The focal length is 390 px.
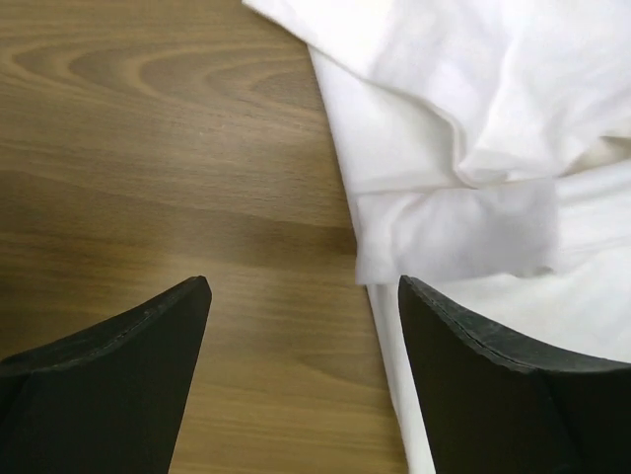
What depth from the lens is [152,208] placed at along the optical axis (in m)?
0.207

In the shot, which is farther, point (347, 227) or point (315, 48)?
point (347, 227)

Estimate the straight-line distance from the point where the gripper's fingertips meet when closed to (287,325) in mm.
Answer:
78

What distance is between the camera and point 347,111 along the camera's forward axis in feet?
0.615

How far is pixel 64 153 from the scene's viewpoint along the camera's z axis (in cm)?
20.1

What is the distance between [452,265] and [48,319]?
0.224m

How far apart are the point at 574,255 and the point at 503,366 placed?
0.541ft

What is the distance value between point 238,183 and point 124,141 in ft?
0.205

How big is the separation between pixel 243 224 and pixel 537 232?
0.142m

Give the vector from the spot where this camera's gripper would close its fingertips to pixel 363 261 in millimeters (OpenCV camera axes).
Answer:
(28, -7, 45)

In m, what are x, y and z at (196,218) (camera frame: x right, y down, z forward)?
(-0.066, -0.013, 0.208)

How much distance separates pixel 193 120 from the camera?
0.648 feet

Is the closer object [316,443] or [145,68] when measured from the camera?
[145,68]

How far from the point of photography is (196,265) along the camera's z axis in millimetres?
213

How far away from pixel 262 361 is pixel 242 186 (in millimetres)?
102

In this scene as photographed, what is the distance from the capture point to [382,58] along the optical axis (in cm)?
18.1

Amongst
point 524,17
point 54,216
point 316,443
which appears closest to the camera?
point 524,17

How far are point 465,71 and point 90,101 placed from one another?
0.187 metres

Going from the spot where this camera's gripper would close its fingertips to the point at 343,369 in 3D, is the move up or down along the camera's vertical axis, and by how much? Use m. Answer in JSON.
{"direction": "down", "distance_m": 0.058}

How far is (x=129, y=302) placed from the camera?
0.715 ft

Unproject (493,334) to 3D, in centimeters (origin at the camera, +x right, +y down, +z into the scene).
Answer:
(4.0, 2.1, 8.7)

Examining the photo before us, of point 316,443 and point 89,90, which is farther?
point 316,443

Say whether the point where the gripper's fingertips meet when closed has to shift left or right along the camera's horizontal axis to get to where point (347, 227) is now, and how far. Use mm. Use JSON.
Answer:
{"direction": "right", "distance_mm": 22}

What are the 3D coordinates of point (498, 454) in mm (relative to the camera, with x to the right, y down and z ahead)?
(33, 38, 69)

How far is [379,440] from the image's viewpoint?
0.770 feet

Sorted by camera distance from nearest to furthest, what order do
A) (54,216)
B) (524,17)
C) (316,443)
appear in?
(524,17) < (54,216) < (316,443)

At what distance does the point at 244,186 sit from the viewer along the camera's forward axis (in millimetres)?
204
